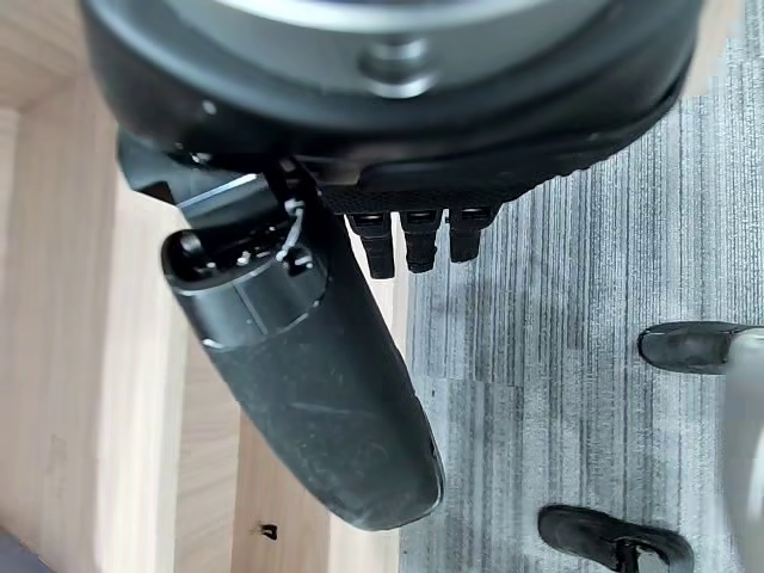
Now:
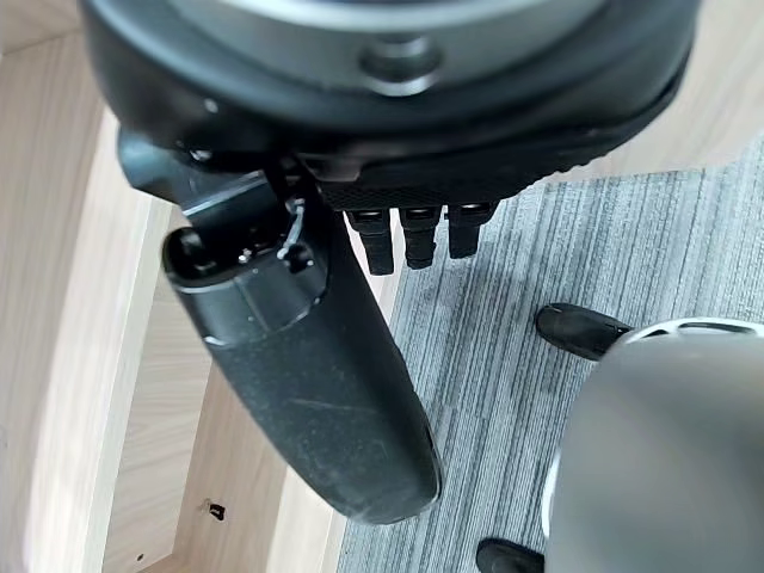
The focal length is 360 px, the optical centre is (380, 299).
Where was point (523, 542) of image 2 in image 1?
[582, 504]
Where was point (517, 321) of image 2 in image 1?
[530, 286]
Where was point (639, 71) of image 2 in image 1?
on the gripper
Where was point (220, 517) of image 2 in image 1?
[273, 536]
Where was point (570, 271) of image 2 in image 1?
[570, 228]
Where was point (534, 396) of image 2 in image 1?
[562, 355]
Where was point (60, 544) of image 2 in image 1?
[131, 539]
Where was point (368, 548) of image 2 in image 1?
[426, 543]
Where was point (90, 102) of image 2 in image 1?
[108, 133]
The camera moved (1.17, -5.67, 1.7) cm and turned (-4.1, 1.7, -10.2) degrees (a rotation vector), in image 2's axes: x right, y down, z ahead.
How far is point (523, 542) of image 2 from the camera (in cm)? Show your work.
Same point in image 1: (582, 504)
Lens distortion: small
With the camera's turn undone = (582, 504) rotated by (4.1, -1.7, 10.2) degrees = (526, 498)
Disparity in y = 498 − 542 = -44 px
Pixels from centre = 498 − 299 = 199 px
Depth = (focal length × move down − pixels from centre × move ahead) / disparity = (360 × (-5.67) − 199 × 1.7) / (-44) = (-2041.2 − 338.3) / (-44) = -2379.5 / (-44) = 54.1 cm
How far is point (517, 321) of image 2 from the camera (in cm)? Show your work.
Same point in image 1: (530, 286)
Lens distortion: small
With the camera's turn undone = (530, 286) rotated by (4.1, -1.7, 10.2) degrees = (520, 286)
Disparity in y = 286 − 321 = -35 px
Pixels from centre = 286 − 299 = -13 px
Depth = (focal length × move down − pixels from centre × move ahead) / disparity = (360 × (-5.67) − (-13) × 1.7) / (-35) = (-2041.2 − (-22.1)) / (-35) = -2019.1 / (-35) = 57.7 cm
